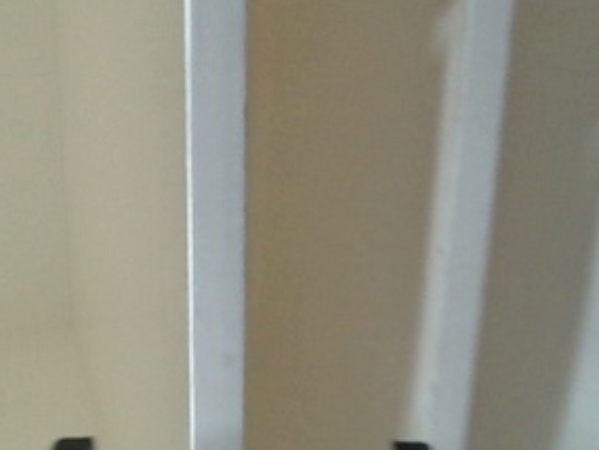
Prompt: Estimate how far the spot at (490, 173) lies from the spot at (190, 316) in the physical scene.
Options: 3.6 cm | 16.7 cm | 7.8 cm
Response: 7.8 cm

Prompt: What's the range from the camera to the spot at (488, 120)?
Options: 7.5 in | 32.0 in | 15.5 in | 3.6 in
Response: 7.5 in

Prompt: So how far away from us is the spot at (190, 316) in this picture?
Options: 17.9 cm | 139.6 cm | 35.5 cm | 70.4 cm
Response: 17.9 cm

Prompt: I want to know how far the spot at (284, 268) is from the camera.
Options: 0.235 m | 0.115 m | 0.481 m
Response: 0.235 m

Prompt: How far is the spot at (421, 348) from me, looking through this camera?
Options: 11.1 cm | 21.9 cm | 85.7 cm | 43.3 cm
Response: 21.9 cm

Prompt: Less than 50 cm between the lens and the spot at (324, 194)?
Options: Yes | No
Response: Yes

